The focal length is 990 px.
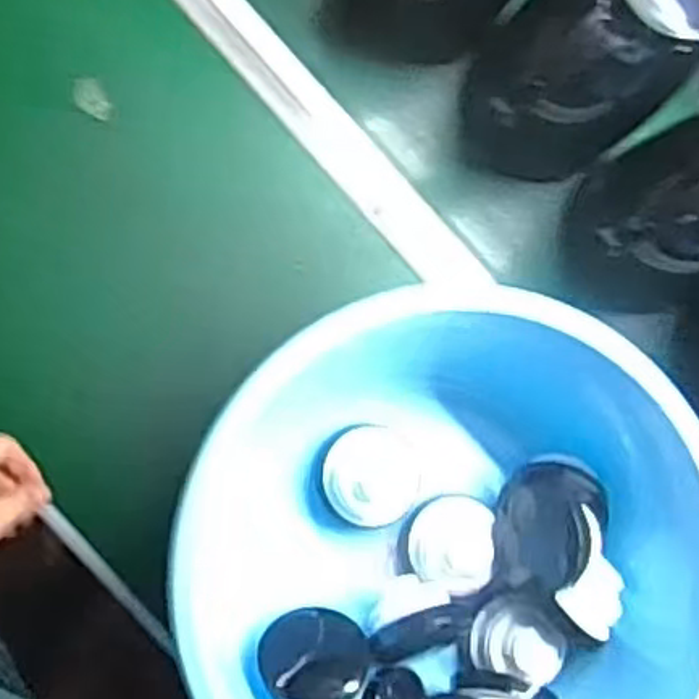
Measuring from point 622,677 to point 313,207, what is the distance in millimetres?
422

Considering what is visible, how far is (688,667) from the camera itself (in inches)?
27.58

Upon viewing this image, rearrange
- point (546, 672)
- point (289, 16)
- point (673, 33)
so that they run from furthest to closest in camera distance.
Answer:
point (289, 16), point (546, 672), point (673, 33)

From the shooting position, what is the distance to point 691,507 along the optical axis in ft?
2.253

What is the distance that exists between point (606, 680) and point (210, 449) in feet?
1.186

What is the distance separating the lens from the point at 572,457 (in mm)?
745

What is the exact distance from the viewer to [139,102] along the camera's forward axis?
775 mm

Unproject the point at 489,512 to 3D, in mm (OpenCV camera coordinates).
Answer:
(104, 122, 743)

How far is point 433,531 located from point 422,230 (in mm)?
237

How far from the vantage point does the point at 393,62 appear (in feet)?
2.641

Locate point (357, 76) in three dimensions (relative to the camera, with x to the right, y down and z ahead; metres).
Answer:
(0.005, -0.216, 0.803)

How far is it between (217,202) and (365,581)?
12.47 inches

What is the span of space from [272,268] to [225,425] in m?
0.203

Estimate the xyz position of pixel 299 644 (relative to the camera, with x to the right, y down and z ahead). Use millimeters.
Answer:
(-37, 220, 724)

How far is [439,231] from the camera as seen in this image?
79.9cm

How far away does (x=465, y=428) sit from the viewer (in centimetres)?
76.5

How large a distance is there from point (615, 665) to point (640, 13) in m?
0.455

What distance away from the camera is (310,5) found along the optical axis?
788 millimetres

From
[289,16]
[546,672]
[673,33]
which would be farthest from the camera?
[289,16]

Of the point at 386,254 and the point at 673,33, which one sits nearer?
the point at 673,33

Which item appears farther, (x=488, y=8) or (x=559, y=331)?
(x=488, y=8)

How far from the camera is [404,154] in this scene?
82.7 centimetres

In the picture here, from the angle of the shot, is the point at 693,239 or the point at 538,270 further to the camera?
the point at 538,270
